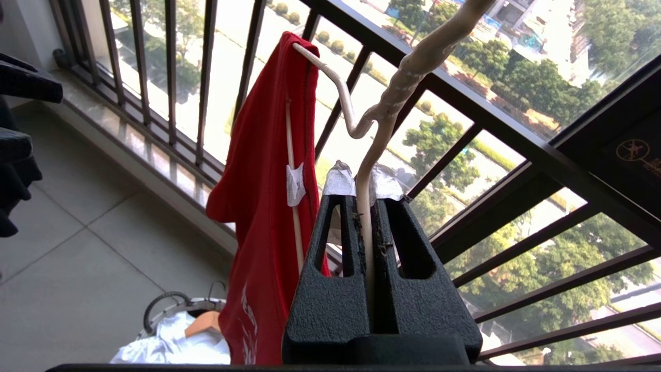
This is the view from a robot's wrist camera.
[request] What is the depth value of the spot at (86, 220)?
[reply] I'd say 42.1in.
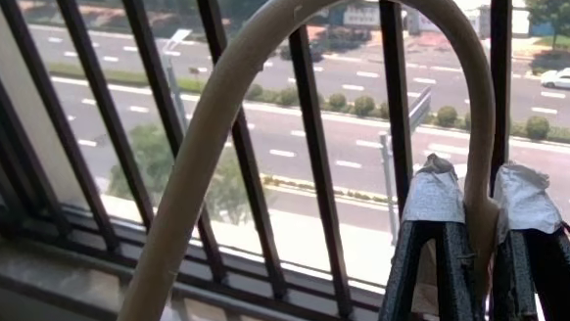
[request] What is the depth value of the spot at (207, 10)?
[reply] I'd say 29.5in.
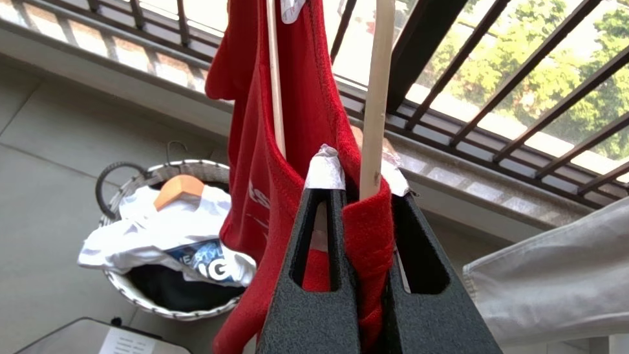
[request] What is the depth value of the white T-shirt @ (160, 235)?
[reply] I'd say 30.8in.
